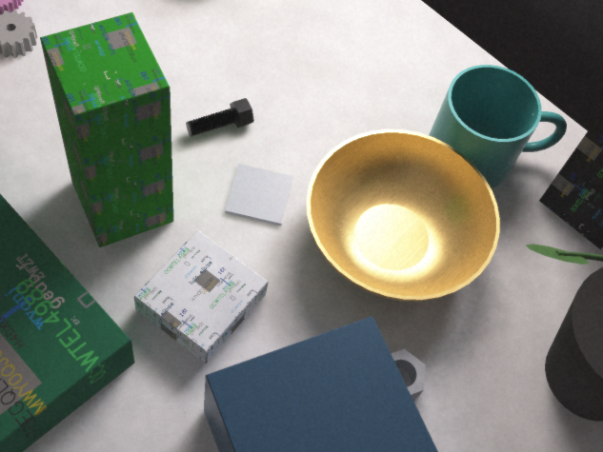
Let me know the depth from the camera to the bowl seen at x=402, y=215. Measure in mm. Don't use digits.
eight hundred twenty-one millimetres
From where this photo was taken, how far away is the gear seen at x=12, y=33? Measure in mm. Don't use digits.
eight hundred fifty-two millimetres
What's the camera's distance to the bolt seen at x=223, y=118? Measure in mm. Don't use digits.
eight hundred thirty-four millimetres
